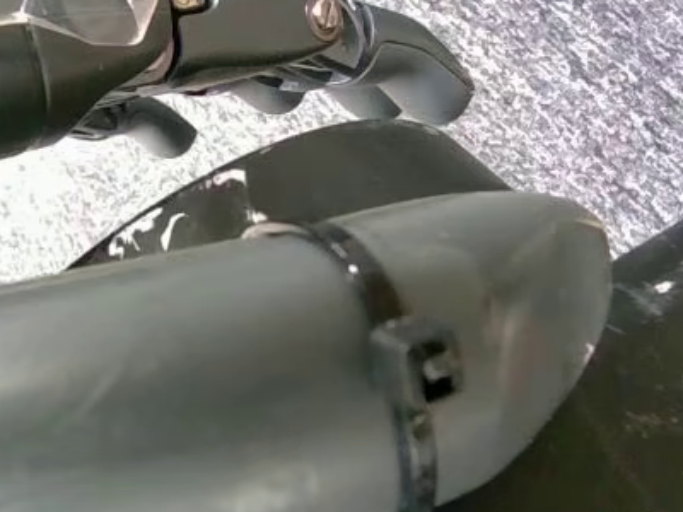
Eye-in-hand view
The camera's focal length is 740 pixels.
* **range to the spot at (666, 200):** 59.6 centimeters
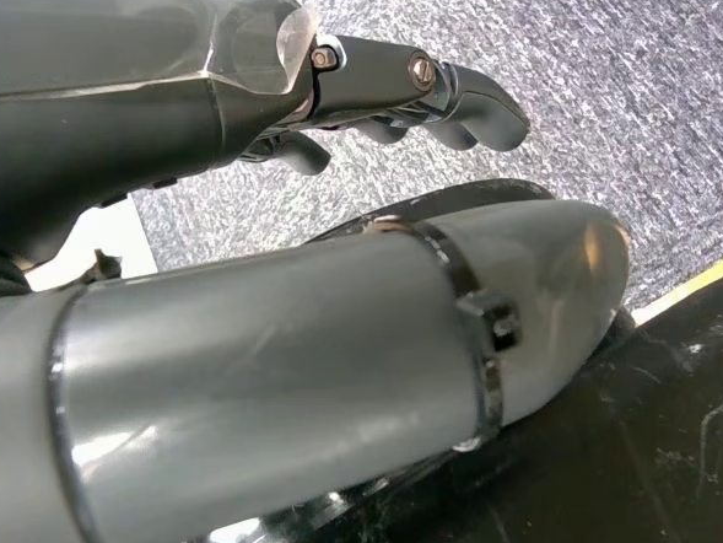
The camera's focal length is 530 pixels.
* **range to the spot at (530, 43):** 65.2 centimeters
